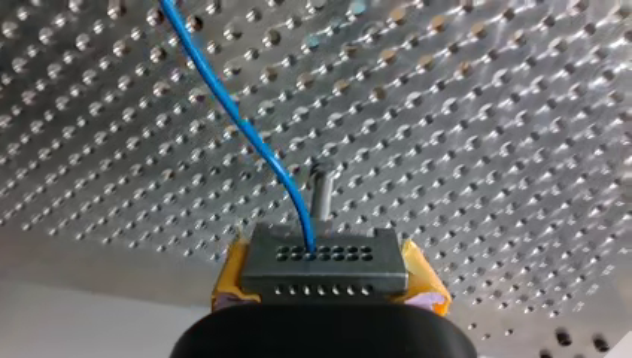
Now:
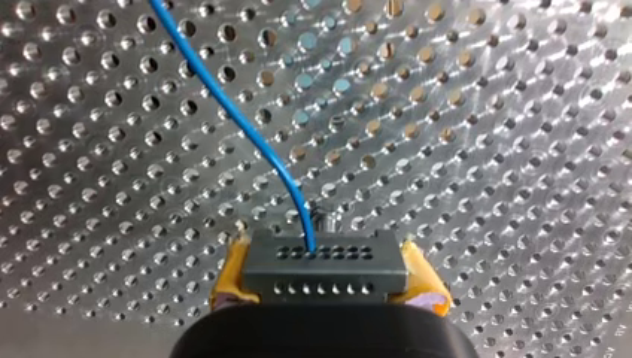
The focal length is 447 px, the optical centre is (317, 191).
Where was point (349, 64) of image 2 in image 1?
[358, 30]
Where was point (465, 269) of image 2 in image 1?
[454, 227]
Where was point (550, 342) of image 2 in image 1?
[526, 294]
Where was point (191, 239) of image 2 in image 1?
[198, 183]
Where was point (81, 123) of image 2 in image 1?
[90, 70]
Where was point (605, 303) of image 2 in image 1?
[582, 266]
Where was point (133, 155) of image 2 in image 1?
[142, 104]
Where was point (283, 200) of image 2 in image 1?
[286, 155]
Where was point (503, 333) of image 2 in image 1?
[482, 283]
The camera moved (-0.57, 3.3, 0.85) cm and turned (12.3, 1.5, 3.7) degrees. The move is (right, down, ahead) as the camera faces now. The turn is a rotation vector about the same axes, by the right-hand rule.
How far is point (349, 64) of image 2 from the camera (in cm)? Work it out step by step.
Same point in image 1: (358, 30)
Lens distortion: small
Corrected for the turn = (358, 30) rotated by (-12.3, -1.5, -3.7) degrees = (337, 130)
Disparity in y = 130 - 64 = 66 px
Pixels from centre = 130 - 191 = -61 px
Depth = (focal length * move down - pixels from centre * move ahead) / disparity = (447 * 3.3 - (-61) * 0.85) / 66 = (1475.1 - (-51.85)) / 66 = 1526.95 / 66 = 23.1 cm
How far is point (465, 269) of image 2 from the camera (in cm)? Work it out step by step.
Same point in image 1: (454, 227)
Lens distortion: small
Corrected for the turn = (454, 227) rotated by (-12.3, -1.5, -3.7) degrees = (452, 317)
Disparity in y = 317 - 269 = 48 px
Pixels from centre = 317 - 191 = 126 px
Depth = (focal length * move down - pixels from centre * move ahead) / disparity = (447 * 3.3 - 126 * 0.85) / 48 = (1475.1 - 107.1) / 48 = 1368 / 48 = 28.5 cm
